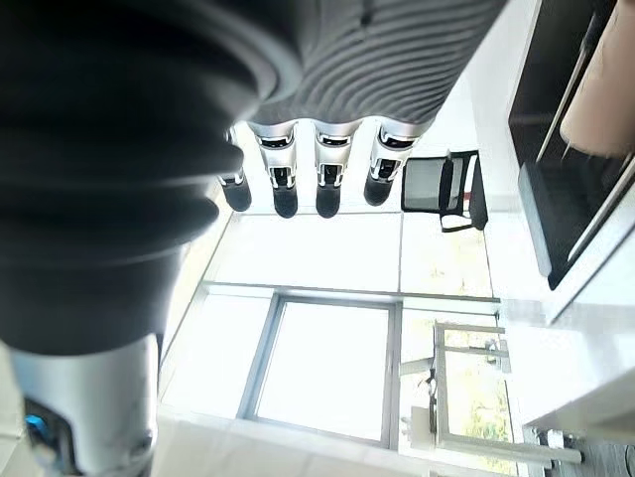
How far does point (391,143) lie from the point of view of this shot, in metres? Digits only. Answer: 0.122
Judging from the image, how far is point (148,323) from point (391,143), in metres? Digits only. Answer: 0.105
Estimate depth: point (84,414). Answer in metres. Digits only. Answer: 0.065
How far off is point (442,31) from whoever took this picture, in metres? Digits only. Answer: 0.067
What is the true 3D distance from point (138,319) to point (51,286), in metres? Digits only. Answer: 0.016
Tell me the distance between the camera and point (51,286). Answer in metres. Digits only. Answer: 0.056
